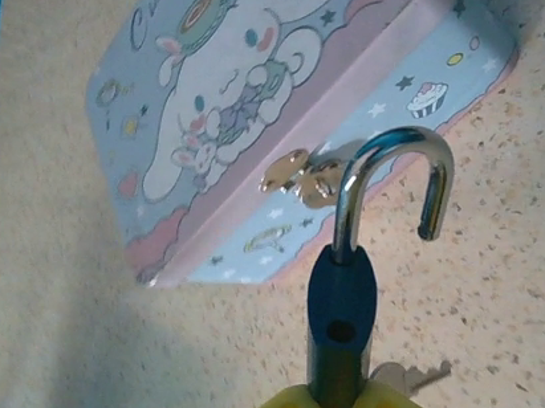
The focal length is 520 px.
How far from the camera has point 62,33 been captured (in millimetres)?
523

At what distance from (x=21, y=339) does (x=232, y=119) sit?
0.399 m

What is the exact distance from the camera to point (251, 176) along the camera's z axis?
0.187m

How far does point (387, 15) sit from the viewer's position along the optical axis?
154 millimetres

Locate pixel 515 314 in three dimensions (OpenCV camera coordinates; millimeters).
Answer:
(90, 41, 183)

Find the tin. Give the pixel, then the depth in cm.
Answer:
(264,60), 18.9 cm

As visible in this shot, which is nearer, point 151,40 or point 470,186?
point 470,186

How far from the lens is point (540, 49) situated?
7.50 inches

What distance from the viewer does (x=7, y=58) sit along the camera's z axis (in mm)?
630

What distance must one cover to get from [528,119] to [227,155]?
115 millimetres

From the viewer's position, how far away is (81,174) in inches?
17.88

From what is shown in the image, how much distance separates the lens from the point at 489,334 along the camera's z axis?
0.189 meters

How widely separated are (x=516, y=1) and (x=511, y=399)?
0.155m

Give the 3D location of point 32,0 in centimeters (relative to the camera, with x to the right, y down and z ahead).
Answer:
(-25.7, -21.9, 59.8)

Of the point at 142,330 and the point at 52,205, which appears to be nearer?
the point at 142,330

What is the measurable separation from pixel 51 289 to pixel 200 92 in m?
0.324

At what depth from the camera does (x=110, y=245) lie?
403 millimetres

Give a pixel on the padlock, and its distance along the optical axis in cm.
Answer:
[342,300], 8.2 cm

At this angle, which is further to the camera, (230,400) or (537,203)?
(230,400)
